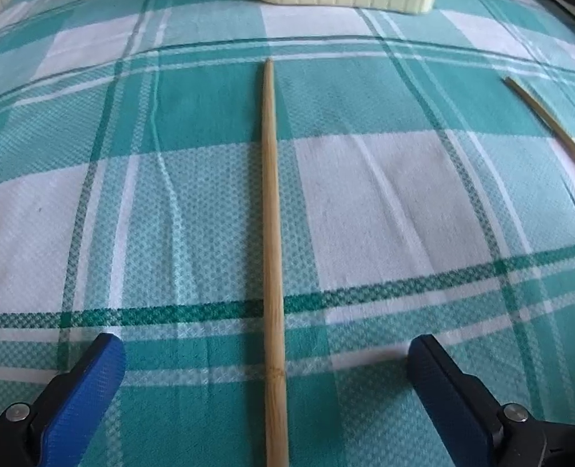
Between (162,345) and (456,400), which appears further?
(162,345)

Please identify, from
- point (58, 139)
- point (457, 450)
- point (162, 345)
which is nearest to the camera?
point (457, 450)

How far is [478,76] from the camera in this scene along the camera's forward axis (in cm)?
20.7

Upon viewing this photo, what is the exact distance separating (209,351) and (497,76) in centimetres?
26.2

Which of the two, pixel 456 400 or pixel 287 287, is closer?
pixel 456 400

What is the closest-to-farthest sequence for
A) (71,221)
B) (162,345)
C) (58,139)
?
(162,345)
(71,221)
(58,139)

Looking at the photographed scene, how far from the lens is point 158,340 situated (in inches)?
4.44

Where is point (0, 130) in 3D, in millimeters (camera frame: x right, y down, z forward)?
(-184, -69, 165)

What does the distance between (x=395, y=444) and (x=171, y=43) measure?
25.4cm

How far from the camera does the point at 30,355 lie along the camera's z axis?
0.340 feet

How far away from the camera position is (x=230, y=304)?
0.12 meters

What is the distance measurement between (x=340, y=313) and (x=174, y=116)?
12.6 centimetres

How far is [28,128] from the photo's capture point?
165 mm

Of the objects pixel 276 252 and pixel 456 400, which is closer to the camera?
pixel 456 400

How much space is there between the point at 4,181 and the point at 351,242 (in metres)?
0.18

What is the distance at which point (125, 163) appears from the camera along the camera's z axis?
152mm

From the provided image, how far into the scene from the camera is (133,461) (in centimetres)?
9.0

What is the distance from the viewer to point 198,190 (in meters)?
0.14

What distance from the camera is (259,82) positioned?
18.4cm

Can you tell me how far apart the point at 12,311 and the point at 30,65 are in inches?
8.35

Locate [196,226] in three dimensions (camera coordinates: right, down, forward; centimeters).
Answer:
(-3.6, -0.3, 13.6)

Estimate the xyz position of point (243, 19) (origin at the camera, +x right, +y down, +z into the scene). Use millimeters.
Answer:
(-30, -158, 225)

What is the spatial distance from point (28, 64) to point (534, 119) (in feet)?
1.25
